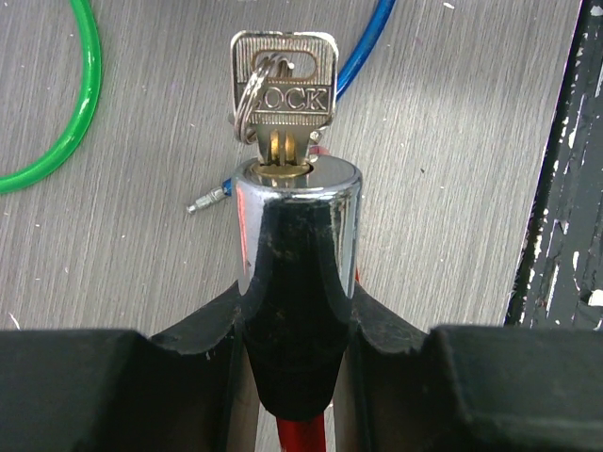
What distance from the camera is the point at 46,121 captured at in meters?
0.290

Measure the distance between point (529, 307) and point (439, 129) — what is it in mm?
153

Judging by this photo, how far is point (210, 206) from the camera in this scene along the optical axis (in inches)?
11.34

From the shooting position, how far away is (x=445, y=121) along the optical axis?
0.281 m

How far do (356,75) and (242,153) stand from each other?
106 mm

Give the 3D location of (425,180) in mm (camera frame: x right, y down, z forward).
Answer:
(94, -36, 282)

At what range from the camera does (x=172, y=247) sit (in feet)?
0.949

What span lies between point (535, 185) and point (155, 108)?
0.299 m

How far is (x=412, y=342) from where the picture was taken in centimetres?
7.3

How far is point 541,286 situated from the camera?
0.919ft

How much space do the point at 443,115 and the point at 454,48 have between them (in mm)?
52

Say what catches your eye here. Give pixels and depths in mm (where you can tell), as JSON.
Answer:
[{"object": "silver key", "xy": [283, 88], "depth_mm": 67}, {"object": "red cable", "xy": [302, 436]}, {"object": "black strip", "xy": [565, 188], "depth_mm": 278}]

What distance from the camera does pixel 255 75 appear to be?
6.7cm

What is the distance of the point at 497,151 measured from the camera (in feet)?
0.918

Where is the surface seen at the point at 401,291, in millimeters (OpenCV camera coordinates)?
(77, 49, 284)
